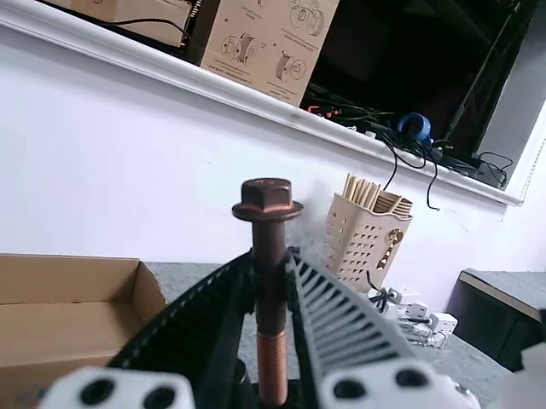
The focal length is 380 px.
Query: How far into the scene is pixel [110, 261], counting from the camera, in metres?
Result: About 0.385 metres.
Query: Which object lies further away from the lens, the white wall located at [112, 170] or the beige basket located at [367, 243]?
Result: Probably the beige basket.
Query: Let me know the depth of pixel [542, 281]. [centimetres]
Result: Approximately 138.9 centimetres.
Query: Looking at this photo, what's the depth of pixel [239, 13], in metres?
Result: It's roughly 0.534 metres from the lens.
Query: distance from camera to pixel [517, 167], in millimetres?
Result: 1078 millimetres or so.
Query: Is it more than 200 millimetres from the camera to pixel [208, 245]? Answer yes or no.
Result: yes
